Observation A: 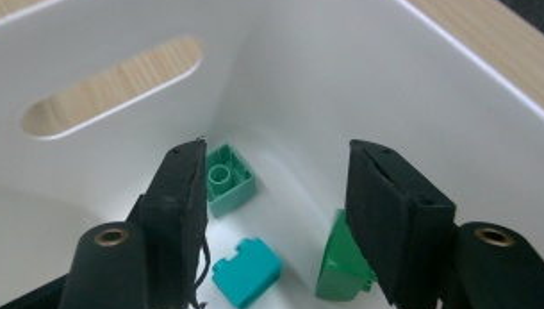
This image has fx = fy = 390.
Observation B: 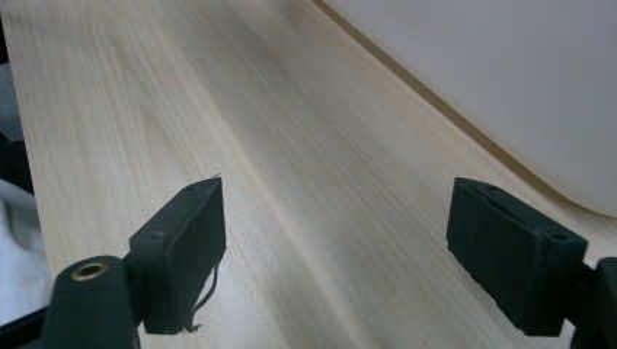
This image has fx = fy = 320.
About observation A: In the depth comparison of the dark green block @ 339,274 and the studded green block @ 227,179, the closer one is the dark green block.
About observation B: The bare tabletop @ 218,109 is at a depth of 18 cm.
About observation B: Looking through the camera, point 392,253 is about 13 cm away.
